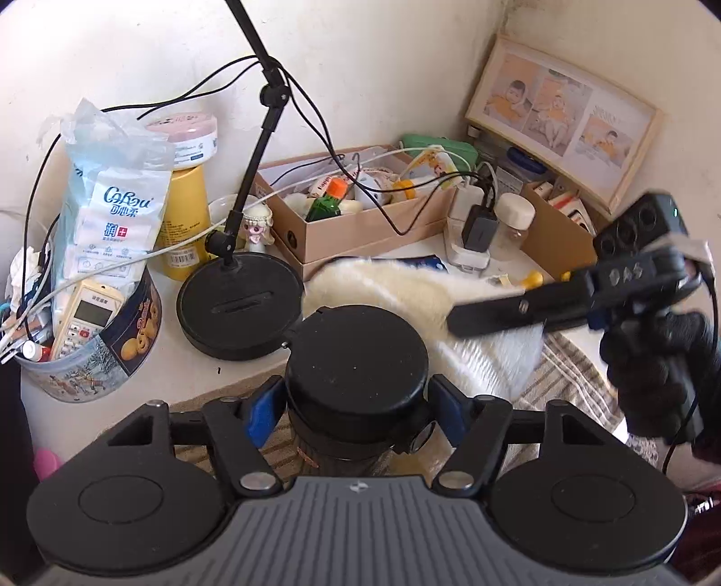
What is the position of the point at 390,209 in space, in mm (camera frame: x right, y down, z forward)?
(45, -122, 438)

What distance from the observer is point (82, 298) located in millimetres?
236

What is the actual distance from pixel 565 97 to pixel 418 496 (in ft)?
2.25

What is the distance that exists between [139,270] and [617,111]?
738mm

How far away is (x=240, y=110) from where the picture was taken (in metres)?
0.40

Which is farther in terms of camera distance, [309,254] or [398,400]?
[309,254]

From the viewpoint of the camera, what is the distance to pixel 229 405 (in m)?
0.10

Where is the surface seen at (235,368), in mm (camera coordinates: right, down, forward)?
(-133, 74, 346)

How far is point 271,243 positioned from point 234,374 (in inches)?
7.41

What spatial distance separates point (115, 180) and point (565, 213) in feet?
2.03

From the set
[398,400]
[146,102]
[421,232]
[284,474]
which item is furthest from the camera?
[421,232]

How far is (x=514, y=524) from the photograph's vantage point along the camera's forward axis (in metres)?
0.04

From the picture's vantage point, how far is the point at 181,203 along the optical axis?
0.34 metres

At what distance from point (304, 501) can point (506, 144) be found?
2.354 ft

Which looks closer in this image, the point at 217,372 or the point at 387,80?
the point at 217,372

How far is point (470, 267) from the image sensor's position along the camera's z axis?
504 millimetres

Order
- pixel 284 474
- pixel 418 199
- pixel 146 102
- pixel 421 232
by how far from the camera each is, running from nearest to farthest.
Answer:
pixel 284 474 → pixel 146 102 → pixel 418 199 → pixel 421 232

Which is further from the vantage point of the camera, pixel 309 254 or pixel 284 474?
pixel 309 254

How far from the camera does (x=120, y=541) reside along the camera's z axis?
35 millimetres

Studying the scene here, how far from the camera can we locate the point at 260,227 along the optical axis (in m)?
0.41

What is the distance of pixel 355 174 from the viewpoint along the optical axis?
501 mm

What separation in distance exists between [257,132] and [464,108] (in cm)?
45.9

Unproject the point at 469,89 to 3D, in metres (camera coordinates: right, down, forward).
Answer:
(0.239, -0.453, 0.591)
